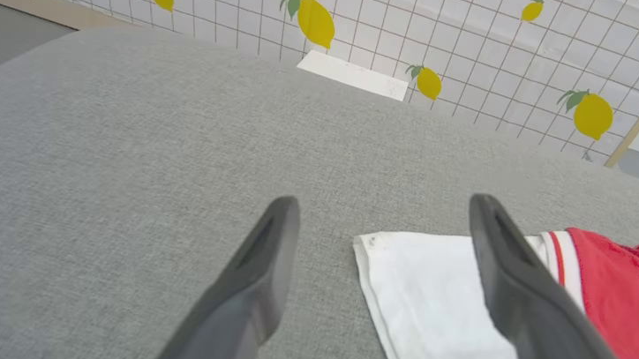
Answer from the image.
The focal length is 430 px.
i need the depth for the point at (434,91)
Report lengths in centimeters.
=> 87.4 centimeters
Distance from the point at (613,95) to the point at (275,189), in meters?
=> 0.793 meters
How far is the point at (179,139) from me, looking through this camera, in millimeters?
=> 289 millimeters
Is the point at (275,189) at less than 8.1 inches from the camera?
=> No
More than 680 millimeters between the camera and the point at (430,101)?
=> Yes
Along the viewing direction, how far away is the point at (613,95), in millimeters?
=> 764 millimeters
